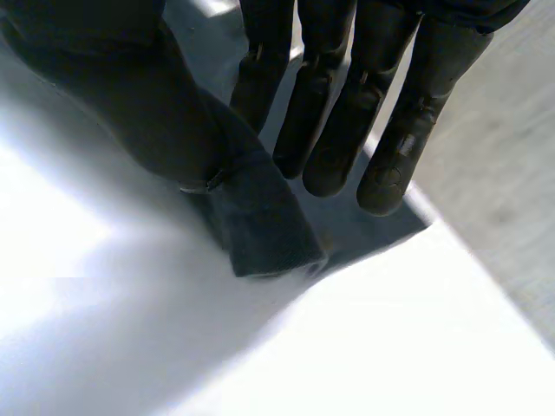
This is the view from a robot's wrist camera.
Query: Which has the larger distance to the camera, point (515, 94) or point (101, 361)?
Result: point (515, 94)
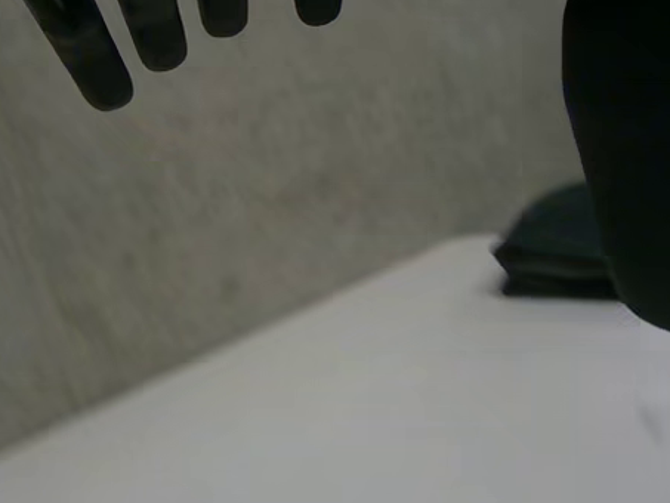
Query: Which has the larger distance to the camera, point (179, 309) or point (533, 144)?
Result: point (533, 144)
